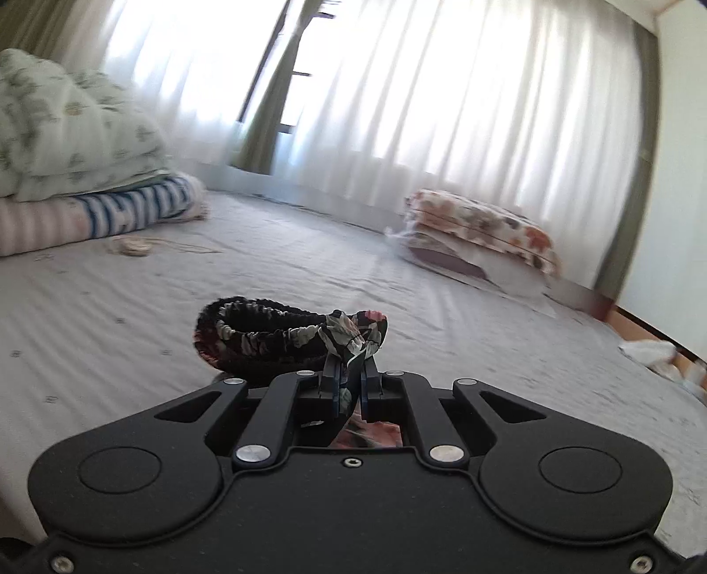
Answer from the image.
From where the camera stands, is point (330, 401) or point (459, 452) closer?
=> point (459, 452)
Out of the pale grey patterned bed near (132, 310) and point (558, 69), which one is the farther away?
=> point (558, 69)
Tell me how far into the scene point (237, 161) sits, measured from the camera. (Unit: cm)
=> approximately 161.6 centimeters
